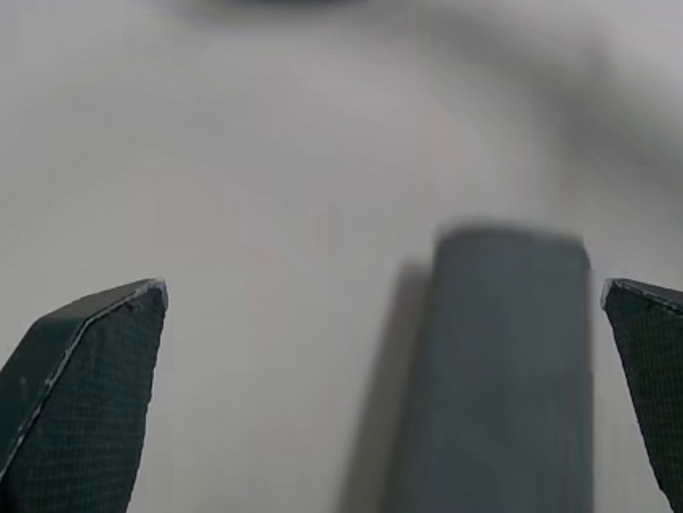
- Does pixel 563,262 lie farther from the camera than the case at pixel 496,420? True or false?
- true
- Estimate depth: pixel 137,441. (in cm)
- 9cm.
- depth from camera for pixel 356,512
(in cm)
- The depth is 20cm.
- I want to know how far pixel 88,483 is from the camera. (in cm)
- Somewhere near 7cm.
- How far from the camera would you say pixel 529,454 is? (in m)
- I'd estimate 0.18m.
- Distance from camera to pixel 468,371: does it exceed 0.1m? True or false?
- true
